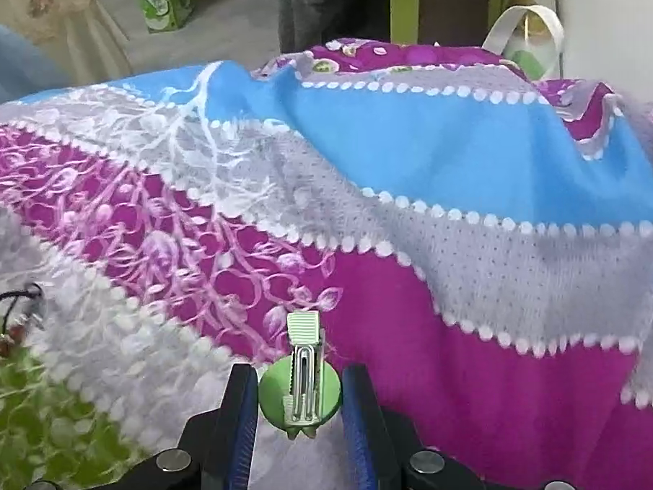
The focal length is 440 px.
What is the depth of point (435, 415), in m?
0.142
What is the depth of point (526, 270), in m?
0.179
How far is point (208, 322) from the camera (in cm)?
18.7
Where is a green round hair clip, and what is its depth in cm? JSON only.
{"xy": [299, 388], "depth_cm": 12.1}
